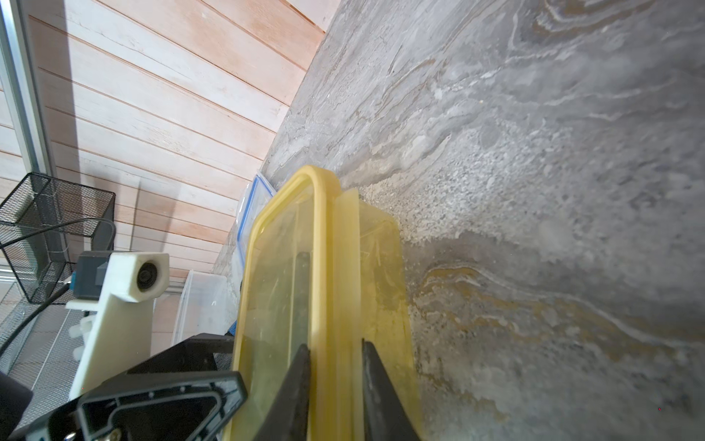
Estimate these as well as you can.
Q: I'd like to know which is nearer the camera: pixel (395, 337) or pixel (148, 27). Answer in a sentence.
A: It's pixel (395, 337).
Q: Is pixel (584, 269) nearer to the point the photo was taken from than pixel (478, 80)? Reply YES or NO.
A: YES.
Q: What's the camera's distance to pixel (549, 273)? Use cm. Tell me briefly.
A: About 9.8 centimetres from the camera.
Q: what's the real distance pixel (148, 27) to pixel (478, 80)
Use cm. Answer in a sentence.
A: They're about 49.3 centimetres apart.
